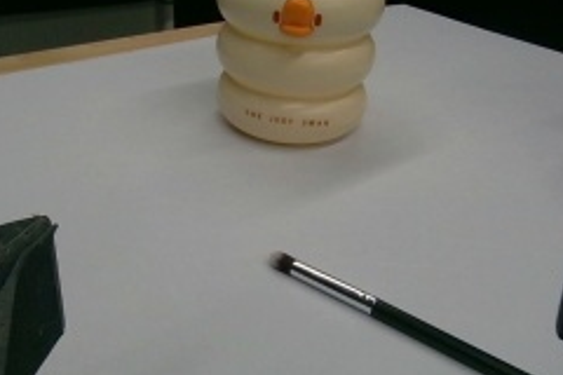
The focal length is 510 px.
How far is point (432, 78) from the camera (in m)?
0.451
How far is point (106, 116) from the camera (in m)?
0.358
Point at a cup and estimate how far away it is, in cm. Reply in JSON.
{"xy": [301, 5], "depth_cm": 27.4}
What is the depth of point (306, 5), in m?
0.274
